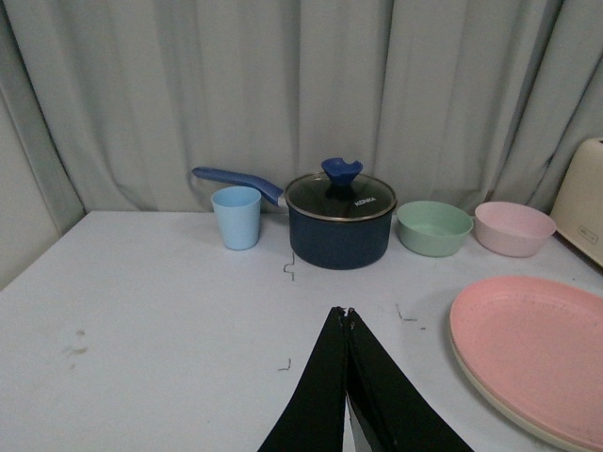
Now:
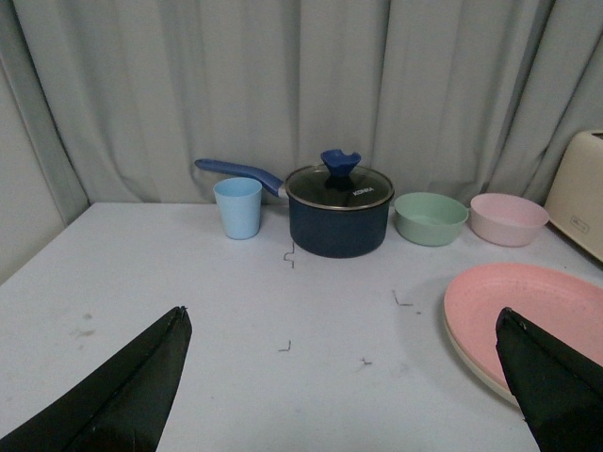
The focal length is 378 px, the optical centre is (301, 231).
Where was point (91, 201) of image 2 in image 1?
[87, 210]
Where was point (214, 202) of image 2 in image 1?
[212, 211]
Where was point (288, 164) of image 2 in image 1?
[288, 172]
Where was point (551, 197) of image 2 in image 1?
[558, 205]
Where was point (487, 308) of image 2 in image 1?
[494, 323]
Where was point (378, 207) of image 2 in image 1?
[380, 218]
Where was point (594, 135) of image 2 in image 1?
[600, 142]
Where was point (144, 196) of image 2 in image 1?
[141, 204]
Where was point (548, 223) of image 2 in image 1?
[555, 233]
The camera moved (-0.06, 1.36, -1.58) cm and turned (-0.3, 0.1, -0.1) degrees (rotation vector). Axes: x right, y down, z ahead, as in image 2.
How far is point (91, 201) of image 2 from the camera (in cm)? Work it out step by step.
In image 1: (87, 210)
Lens distortion: small
With the camera's turn undone = (87, 210) rotated by (0.3, -0.1, 0.1) degrees = (86, 208)
Disparity in y = 208 - 201 = 7 px, too small to triangulate
Estimated depth: about 73.0 cm
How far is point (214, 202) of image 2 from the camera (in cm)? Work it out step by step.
In image 1: (212, 211)
Lens distortion: small
With the camera's turn undone = (212, 211) rotated by (0.3, -0.1, 0.1) degrees = (211, 209)
Disparity in y = 209 - 202 = 7 px, too small to triangulate
Estimated depth: about 72.6 cm
